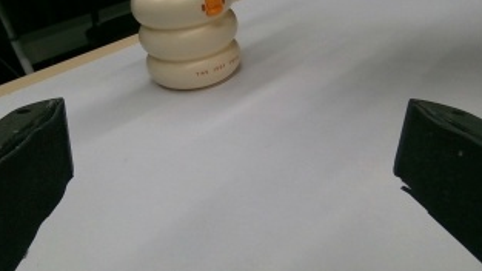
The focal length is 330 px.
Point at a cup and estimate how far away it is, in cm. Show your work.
Position in the image: (185, 17)
Edge pixels: (138, 38), (237, 23)
Size in the image = √((237 − 138)² + (38 − 23)²) = 100 px
Physical size ≈ 9.7 cm
Distance from the camera = focal length × physical size ÷ size in the image = 330 × 9.7 ÷ 100 = 32.0 cm
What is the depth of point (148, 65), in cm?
34.6
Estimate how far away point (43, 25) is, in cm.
167.6
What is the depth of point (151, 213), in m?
0.210
